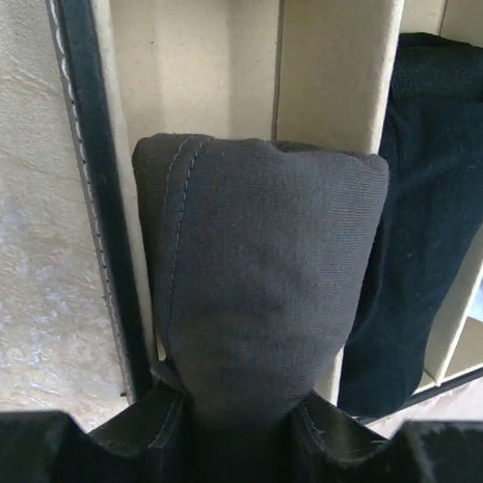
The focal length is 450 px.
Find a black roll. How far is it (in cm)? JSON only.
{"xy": [430, 178], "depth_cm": 11.9}
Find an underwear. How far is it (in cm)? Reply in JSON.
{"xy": [263, 269], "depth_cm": 9.4}
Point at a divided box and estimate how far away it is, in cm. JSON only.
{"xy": [91, 155], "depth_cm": 8.1}
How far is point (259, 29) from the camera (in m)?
0.132
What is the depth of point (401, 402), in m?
0.168
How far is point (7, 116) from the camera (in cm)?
11.8
